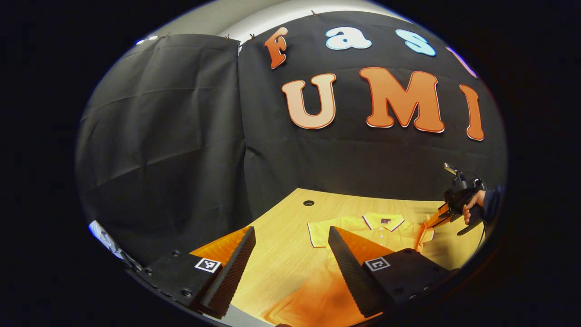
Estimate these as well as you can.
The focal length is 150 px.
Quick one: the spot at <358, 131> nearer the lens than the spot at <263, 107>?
Yes.

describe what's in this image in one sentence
A fisheye view from a gripper facing a wooden table with a yellow collared shirt on it, a hand holding another gripper device at the right, and large letters including UMI on a black curtain behind.

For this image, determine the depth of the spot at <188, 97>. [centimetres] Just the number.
52.7

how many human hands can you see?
Just one

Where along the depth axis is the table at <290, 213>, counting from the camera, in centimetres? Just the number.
61.4

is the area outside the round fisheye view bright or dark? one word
Dark

